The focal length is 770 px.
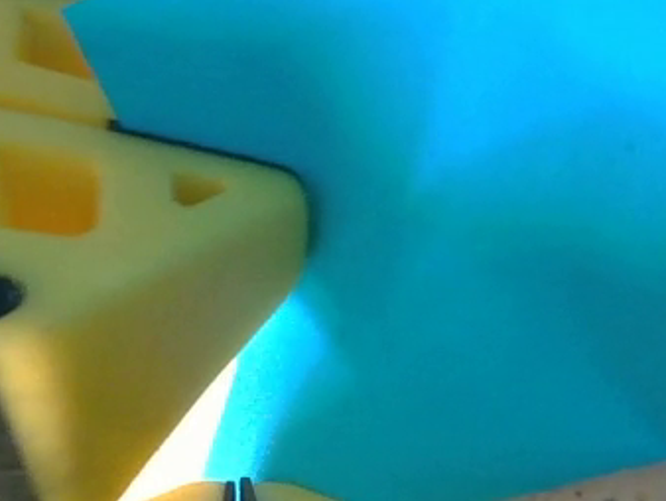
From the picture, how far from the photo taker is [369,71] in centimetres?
6.8

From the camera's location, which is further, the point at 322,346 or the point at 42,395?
the point at 322,346

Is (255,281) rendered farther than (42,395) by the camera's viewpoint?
Yes

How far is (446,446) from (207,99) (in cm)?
4.0

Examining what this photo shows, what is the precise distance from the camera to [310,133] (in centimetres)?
7.3

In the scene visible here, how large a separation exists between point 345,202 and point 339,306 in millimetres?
11

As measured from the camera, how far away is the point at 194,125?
7.3 centimetres

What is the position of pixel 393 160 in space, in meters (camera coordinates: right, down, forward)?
(0.005, -0.008, 0.070)

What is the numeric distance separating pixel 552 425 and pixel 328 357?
2.4 centimetres

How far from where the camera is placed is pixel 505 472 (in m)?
0.072

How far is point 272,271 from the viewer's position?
0.077 m

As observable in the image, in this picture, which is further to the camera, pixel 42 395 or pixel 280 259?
pixel 280 259

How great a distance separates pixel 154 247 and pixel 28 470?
22 mm

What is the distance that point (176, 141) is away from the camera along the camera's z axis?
0.073 m

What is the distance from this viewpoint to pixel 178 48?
0.069 meters

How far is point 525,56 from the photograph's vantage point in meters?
0.060

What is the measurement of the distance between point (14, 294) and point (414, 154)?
36mm

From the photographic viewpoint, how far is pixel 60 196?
0.220 ft

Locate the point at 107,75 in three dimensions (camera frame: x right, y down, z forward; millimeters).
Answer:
(-21, -16, 70)

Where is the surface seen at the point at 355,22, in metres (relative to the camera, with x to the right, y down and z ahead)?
(0.002, -0.019, 0.066)

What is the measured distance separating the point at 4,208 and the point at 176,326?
18 millimetres
